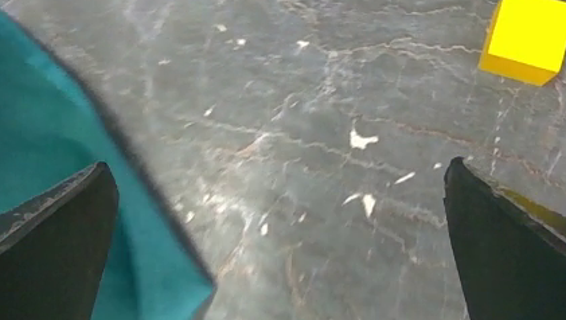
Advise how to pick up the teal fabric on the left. Pinch it gently by the edge.
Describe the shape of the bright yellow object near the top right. It is shaped like a cube.
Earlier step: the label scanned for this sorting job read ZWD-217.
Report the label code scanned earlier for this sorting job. ZWD-217
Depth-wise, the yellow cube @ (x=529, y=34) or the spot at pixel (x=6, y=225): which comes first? spot at pixel (x=6, y=225)
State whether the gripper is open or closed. Open
